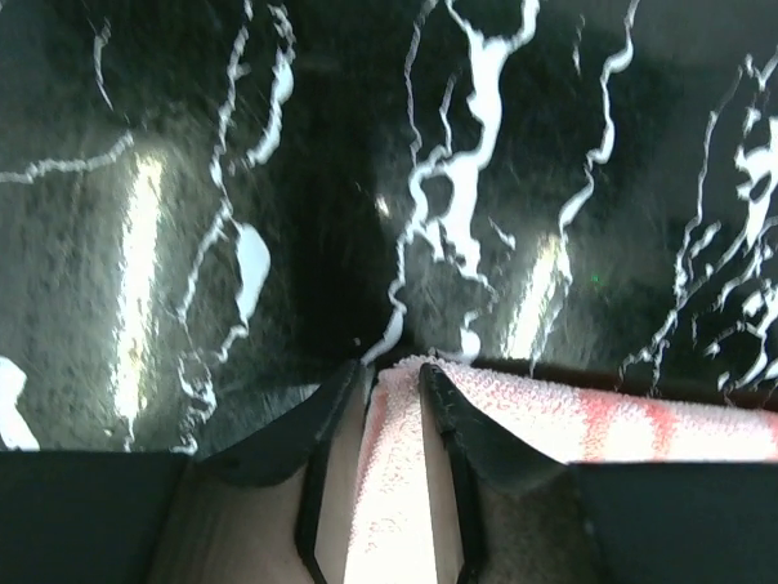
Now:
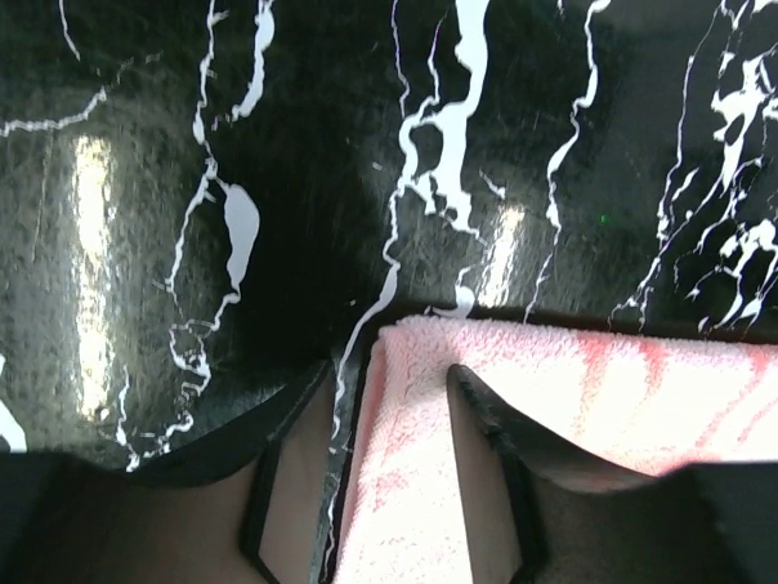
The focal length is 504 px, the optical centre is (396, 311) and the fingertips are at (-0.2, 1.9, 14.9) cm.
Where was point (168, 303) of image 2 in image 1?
[179, 332]
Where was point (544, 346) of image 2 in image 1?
[542, 401]
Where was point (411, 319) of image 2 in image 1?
[414, 360]
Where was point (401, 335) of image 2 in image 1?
[402, 378]
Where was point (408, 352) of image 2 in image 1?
[408, 395]
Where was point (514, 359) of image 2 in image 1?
[509, 411]
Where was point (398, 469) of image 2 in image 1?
[393, 509]
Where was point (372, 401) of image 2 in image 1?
[370, 444]
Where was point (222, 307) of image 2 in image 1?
[230, 339]
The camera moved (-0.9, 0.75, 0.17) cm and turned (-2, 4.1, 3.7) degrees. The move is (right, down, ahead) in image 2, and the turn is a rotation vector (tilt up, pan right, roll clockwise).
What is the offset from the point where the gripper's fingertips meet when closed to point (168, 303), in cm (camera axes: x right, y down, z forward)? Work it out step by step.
Match in image 1: (179, 332)
Lens distortion: small
Without the rotation = (179, 332) rotated by (2, -4.1, -3.7) degrees = (136, 330)
Disparity in x = 136 − 168 = -32 px
Pixels from centre = 136 − 396 = -260 px
Depth = (focal length × move right − pixels from centre × move ahead) / disparity = (504 × (-0.9) − (-260) × 0.17) / (-32) = (-453.6 − (-44.2)) / (-32) = -409.4 / (-32) = 12.8 cm
Right of the camera = (x − centre x) × depth / focal length = (168 − 396) × 12.8 / 504 = -5.8 cm
Down from the camera = (y − centre y) × depth / focal length = (303 − 311) × 12.8 / 504 = -0.2 cm
From the fingertips = (right, down, depth) − fingertips = (-5.8, -0.2, 12.8) − (-0.2, 1.9, 14.9) = (-5.6, -2.1, -2.1) cm
Between the fingers? no
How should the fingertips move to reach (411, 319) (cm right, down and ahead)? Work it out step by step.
Match in image 1: (414, 360)
Lens distortion: small
Without the rotation = (414, 360) rotated by (2, -4.1, -3.7) degrees = (380, 342)
Disparity in x = 380 − 411 = -31 px
Pixels from centre = 380 − 396 = -16 px
Depth = (focal length × move right − pixels from centre × move ahead) / disparity = (504 × (-0.9) − (-16) × 0.17) / (-31) = (-453.6 − (-2.72)) / (-31) = -450.88 / (-31) = 14.5 cm
Right of the camera = (x − centre x) × depth / focal length = (411 − 396) × 14.5 / 504 = 0.4 cm
Down from the camera = (y − centre y) × depth / focal length = (319 − 311) × 14.5 / 504 = 0.2 cm
From the fingertips = (right, down, depth) − fingertips = (0.4, 0.2, 14.5) − (-0.2, 1.9, 14.9) = (0.6, -1.7, -0.4) cm
Between the fingers? maybe
